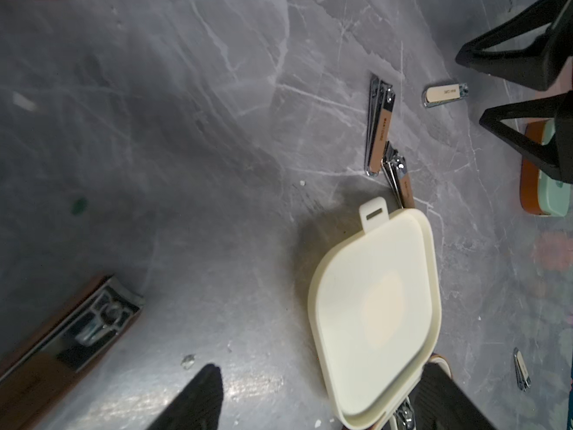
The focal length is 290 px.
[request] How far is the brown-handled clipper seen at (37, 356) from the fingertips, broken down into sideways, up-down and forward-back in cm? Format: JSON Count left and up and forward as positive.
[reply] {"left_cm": 8.5, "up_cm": 1.4, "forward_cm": -0.4}
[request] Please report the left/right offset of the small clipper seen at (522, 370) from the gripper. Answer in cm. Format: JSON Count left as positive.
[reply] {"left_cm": -25.5}
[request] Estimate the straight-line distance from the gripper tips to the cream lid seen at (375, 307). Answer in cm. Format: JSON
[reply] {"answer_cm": 10.0}
